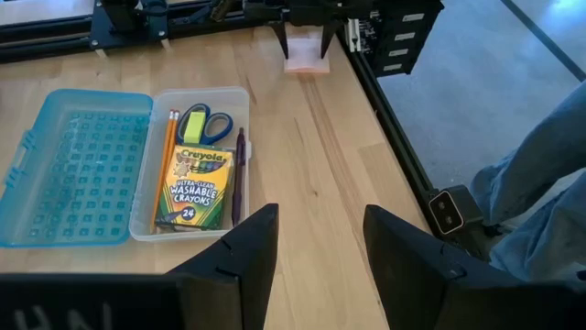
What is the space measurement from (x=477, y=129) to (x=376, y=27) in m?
1.102

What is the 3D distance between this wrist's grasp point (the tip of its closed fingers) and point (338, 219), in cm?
26.8

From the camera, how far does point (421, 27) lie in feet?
2.054

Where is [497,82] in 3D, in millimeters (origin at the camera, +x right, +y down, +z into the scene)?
(1109, -466, 1613)

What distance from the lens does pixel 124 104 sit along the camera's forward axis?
0.427 metres

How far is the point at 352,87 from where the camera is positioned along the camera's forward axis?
0.481m

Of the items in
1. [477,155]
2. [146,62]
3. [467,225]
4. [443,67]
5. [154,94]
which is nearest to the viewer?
[467,225]

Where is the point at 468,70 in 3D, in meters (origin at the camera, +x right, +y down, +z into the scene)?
(0.972, -0.549, 1.654)

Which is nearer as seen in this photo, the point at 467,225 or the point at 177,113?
the point at 467,225

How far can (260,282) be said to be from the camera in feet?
0.247

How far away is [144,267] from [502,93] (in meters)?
1.854

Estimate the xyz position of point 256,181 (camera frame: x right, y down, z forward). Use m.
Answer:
(-0.051, 0.019, 0.393)

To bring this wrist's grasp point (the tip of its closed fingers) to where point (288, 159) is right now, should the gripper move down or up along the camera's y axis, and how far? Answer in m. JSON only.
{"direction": "up", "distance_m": 0.030}

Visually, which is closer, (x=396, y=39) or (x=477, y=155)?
(x=396, y=39)

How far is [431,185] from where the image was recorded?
0.396 meters

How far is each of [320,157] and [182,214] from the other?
0.634ft

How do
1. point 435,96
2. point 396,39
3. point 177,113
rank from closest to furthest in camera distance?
point 177,113 → point 396,39 → point 435,96

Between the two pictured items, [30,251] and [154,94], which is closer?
[30,251]

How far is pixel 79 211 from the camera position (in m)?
0.358

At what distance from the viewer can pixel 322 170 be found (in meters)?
0.404

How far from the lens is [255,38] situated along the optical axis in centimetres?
53.2

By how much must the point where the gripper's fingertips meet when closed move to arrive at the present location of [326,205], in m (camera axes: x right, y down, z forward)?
(0.029, 0.029, 0.269)

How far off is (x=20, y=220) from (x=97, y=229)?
0.258ft

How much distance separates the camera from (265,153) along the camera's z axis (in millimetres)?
415

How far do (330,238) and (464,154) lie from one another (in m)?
1.265

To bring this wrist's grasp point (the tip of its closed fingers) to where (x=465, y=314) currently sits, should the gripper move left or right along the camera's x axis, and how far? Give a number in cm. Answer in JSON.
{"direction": "right", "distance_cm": 2.0}
